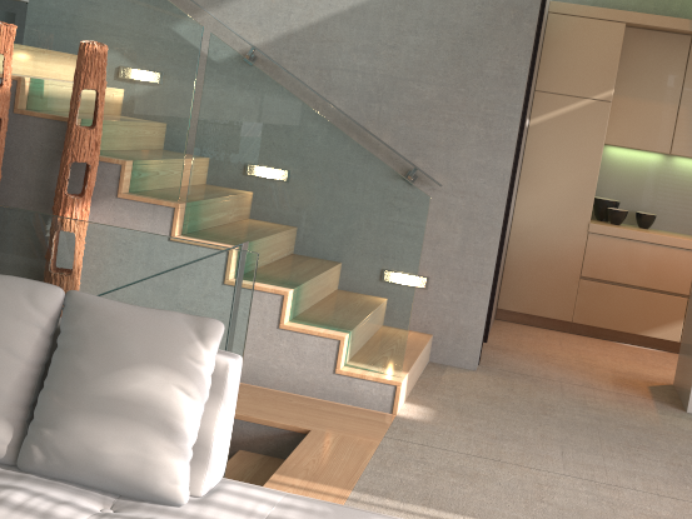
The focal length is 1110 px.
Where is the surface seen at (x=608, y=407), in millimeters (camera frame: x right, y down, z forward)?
(1542, 865, 6546)

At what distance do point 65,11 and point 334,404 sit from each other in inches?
98.8

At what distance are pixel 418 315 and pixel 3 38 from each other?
118 inches

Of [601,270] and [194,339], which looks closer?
[194,339]

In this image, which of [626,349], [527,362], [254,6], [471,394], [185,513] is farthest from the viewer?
[626,349]

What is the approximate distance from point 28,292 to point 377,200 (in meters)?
2.80

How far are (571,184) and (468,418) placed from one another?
3458mm

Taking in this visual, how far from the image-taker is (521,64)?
6.70 metres

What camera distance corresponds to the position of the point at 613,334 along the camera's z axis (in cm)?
884

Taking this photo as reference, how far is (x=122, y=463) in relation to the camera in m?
2.88

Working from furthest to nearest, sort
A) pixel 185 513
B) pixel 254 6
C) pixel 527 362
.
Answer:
pixel 527 362 > pixel 254 6 > pixel 185 513

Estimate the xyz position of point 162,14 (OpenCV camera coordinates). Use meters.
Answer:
(-0.96, -1.28, 5.73)

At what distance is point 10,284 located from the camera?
3.04 metres

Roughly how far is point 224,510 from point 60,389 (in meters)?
0.54

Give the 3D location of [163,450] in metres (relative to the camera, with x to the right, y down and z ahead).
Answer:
(-0.47, 0.49, 2.87)

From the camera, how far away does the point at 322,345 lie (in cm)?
565

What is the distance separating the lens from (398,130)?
6.89 m

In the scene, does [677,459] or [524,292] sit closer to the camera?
[677,459]

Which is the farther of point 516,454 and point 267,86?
point 267,86

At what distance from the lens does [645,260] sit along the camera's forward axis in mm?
8675

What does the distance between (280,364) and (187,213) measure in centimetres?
94

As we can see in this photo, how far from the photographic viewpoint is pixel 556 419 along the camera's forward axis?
6052 millimetres

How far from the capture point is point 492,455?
17.0 ft
